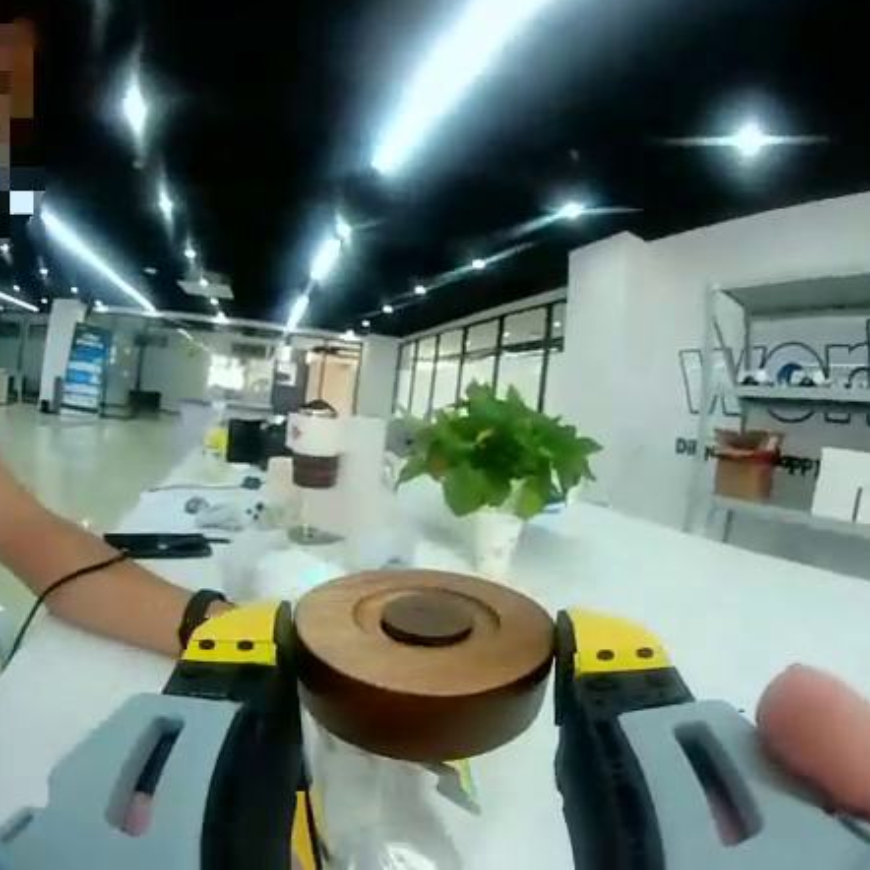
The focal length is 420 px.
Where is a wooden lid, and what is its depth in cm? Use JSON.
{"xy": [420, 664], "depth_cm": 8.3}
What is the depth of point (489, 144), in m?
2.434
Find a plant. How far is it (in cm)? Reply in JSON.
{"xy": [495, 451], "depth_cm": 70.0}
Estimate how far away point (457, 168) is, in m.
2.748
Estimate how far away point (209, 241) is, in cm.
390.9
